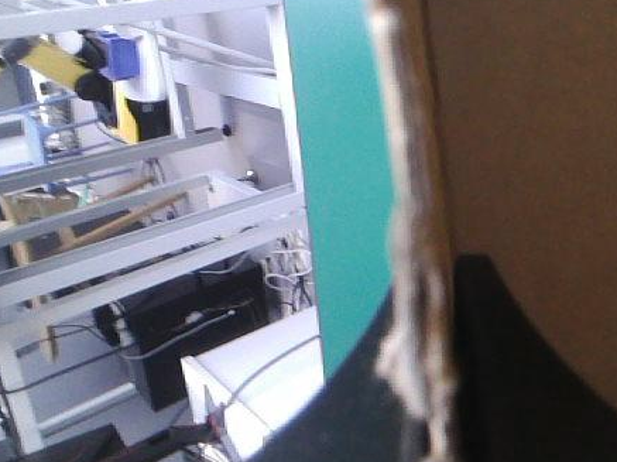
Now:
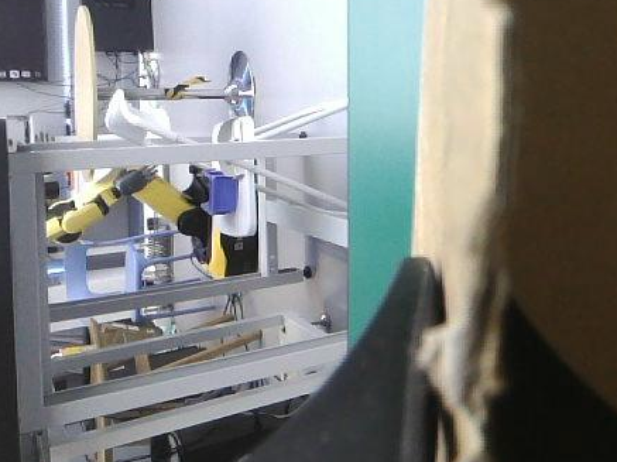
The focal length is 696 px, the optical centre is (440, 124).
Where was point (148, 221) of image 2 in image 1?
[40, 86]
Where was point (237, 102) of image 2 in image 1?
out of view
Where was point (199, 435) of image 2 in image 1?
[142, 299]
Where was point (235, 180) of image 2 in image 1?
[133, 42]
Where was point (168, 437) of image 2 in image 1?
[110, 305]
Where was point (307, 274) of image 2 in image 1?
[226, 133]
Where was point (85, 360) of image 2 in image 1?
[4, 239]
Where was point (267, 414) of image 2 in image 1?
[208, 272]
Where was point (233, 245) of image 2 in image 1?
[141, 108]
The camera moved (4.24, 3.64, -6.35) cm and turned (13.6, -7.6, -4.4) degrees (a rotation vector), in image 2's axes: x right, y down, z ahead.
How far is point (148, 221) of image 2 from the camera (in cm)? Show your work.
Match in image 1: (40, 86)
Lens distortion: small
Without the rotation = (40, 86) rotated by (-13.6, 7.6, 4.4) degrees = (149, 224)
Disparity in y = 224 - 221 = 3 px, too small to triangulate
Estimated depth ≈ 472.8 cm
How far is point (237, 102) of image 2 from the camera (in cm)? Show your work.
Match in image 1: out of view, so can't triangulate
Estimated depth ≈ 422.6 cm
